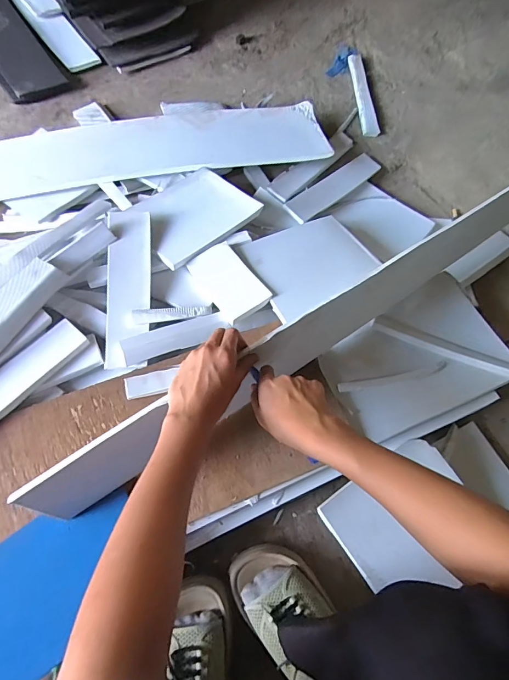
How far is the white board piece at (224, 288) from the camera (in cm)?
65.9
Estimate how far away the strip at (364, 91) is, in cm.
99.4
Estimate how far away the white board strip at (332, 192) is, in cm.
83.6
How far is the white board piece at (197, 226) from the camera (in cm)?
73.2
